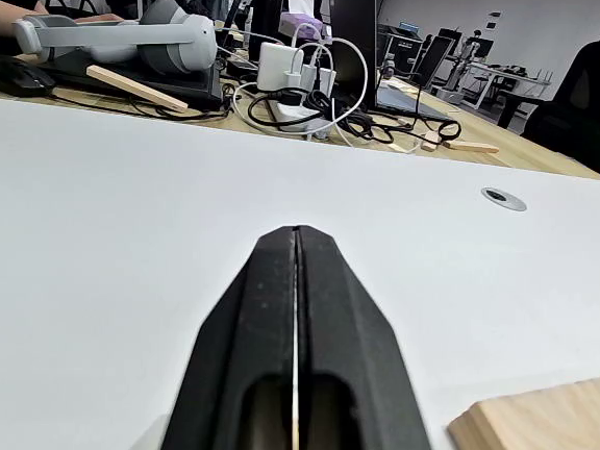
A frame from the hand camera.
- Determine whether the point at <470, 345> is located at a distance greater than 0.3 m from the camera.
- no
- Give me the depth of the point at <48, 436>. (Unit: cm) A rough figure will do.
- 12 cm
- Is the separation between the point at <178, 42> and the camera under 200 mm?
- no
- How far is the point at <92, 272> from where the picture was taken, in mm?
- 192 mm
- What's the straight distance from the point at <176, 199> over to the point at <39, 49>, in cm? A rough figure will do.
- 38 cm
